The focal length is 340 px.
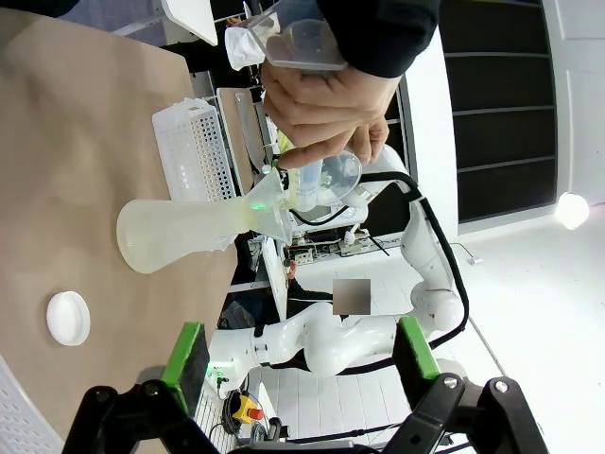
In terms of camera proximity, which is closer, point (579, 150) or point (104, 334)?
point (104, 334)

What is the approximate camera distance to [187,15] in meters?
0.862

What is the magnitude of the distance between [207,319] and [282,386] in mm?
2834

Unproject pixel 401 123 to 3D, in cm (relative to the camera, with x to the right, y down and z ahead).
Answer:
(130.6, -141.3, 414.1)

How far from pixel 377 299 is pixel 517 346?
176.5 cm

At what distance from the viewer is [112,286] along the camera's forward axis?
0.368 metres

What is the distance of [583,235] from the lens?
393.0 centimetres

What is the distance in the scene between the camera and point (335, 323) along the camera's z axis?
875 millimetres

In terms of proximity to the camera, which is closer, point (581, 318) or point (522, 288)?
point (581, 318)

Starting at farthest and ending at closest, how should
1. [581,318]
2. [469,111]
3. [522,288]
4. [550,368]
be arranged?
[469,111]
[522,288]
[581,318]
[550,368]

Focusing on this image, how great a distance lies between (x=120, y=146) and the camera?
434 mm

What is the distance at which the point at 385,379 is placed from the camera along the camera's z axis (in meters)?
2.966

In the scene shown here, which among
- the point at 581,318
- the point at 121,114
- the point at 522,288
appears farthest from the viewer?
the point at 522,288

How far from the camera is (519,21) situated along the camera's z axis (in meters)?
3.366

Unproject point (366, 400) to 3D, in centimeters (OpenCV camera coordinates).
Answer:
(59.7, 151.1, 280.1)

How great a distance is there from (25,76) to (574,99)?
568.3cm

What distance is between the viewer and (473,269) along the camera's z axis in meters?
4.055

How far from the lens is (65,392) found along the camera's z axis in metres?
0.240

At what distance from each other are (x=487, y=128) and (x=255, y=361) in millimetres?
4560

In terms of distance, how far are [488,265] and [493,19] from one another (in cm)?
332.9

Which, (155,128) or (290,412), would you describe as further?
(290,412)

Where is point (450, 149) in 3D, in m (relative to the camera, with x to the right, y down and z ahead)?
(1.981, -1.094, 4.131)

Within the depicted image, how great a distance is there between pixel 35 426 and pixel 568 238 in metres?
5.649
